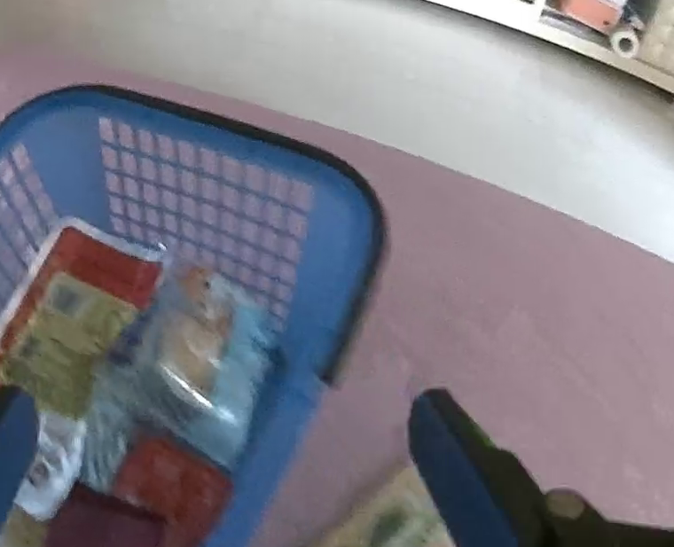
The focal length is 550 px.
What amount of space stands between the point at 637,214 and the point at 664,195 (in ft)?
0.454

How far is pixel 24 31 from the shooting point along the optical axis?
1.115 meters

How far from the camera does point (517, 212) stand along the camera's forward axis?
38.2cm

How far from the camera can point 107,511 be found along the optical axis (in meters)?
0.199

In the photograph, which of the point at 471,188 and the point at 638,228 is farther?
the point at 638,228

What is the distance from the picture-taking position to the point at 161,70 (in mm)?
1072

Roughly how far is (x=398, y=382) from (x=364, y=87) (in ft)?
3.065

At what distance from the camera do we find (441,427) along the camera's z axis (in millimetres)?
99

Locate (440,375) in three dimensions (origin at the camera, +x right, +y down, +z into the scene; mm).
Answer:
(60, 58, 303)

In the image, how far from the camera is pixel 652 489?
0.279 meters

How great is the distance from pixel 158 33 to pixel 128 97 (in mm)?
1096

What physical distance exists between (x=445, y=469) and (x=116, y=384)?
0.180m

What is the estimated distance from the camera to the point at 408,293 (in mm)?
331

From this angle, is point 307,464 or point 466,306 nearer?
point 307,464

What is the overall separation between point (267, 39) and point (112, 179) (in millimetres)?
1043

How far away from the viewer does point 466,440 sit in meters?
0.093

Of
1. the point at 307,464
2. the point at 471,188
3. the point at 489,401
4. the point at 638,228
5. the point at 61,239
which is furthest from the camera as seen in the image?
the point at 638,228

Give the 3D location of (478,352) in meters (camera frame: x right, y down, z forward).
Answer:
(0.085, 0.047, 0.315)

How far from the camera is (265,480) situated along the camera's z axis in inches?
5.65

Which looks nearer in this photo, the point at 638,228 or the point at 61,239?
the point at 61,239

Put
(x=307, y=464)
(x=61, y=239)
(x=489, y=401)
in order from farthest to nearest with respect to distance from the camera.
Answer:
(x=489, y=401)
(x=307, y=464)
(x=61, y=239)

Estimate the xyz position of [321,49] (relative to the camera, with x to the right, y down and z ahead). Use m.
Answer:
(-0.021, -0.510, 1.171)

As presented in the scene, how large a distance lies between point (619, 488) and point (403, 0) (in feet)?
4.494
